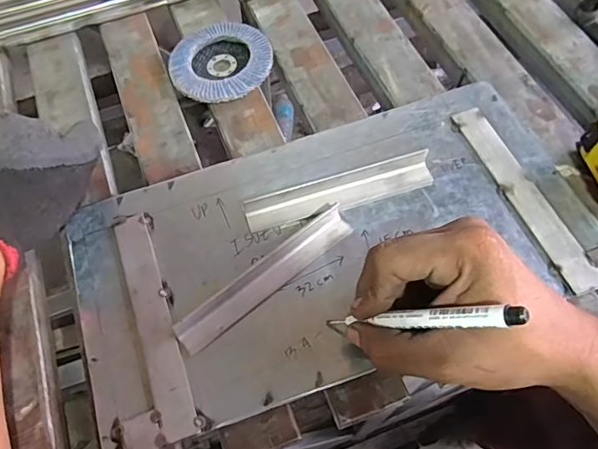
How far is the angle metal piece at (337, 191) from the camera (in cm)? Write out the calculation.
Edges: (245, 219), (427, 167)
True size ≈ 14.7 cm
Size in the image = √((427 - 245)² + (219 - 167)²) = 189 px
Focal length ≈ 480 px
Distance from the camera = focal length · true size / size in the image = 480 · 14.7 / 189 = 37.3 cm
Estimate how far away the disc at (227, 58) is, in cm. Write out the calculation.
Edges: (167, 63), (273, 63)
True size ≈ 10.1 cm
Size in the image = 273 - 167 = 106 px
Distance from the camera = focal length · true size / size in the image = 480 · 10.1 / 106 = 45.7 cm
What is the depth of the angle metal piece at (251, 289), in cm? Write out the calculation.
Edges: (180, 344), (343, 217)
True size ≈ 14.9 cm
Size in the image = √((343 - 180)² + (344 - 217)²) = 207 px
Distance from the camera = focal length · true size / size in the image = 480 · 14.9 / 207 = 34.6 cm
